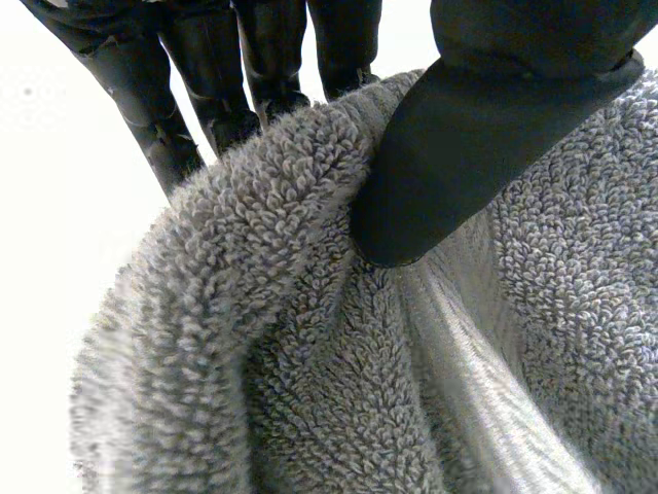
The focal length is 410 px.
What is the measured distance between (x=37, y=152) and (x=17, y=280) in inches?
7.22

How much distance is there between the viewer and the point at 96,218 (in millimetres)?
588

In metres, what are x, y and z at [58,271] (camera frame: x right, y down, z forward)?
(-0.381, 0.029, 0.561)

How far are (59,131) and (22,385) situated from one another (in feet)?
1.18

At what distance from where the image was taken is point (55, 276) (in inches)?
22.00

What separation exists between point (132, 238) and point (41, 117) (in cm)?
21.4

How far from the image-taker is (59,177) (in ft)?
1.90

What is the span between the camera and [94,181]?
594mm

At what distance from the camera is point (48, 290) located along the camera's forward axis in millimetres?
554

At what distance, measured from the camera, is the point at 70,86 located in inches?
23.66

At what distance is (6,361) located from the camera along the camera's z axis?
52.8 cm

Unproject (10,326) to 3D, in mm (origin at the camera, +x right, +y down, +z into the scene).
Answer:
(-426, 102, 534)

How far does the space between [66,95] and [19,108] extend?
2.53 inches

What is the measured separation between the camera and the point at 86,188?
589 millimetres

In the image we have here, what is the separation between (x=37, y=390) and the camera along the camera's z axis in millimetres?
535

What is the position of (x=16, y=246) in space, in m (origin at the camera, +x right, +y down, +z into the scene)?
(-0.429, -0.005, 0.548)

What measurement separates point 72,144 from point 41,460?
438mm

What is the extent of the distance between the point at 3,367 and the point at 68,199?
9.45 inches
